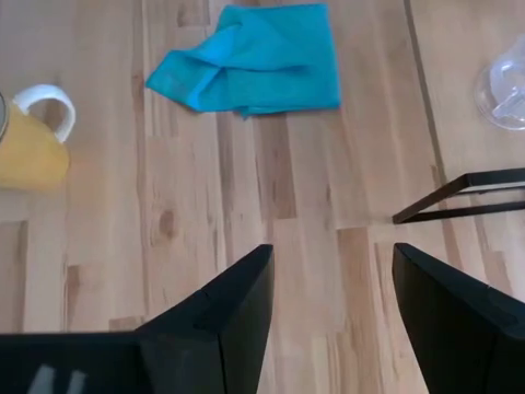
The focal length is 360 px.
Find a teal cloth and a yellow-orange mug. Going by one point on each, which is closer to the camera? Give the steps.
Teal cloth: pixel (259, 70), depth ≈ 44.5 cm
Yellow-orange mug: pixel (7, 152), depth ≈ 32.1 cm
Comparison: 32.1 < 44.5
Closer to the camera: yellow-orange mug
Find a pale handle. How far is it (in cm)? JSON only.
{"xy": [41, 92], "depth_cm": 33.6}
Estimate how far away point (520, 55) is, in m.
0.268
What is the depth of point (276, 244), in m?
0.420
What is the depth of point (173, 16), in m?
0.471
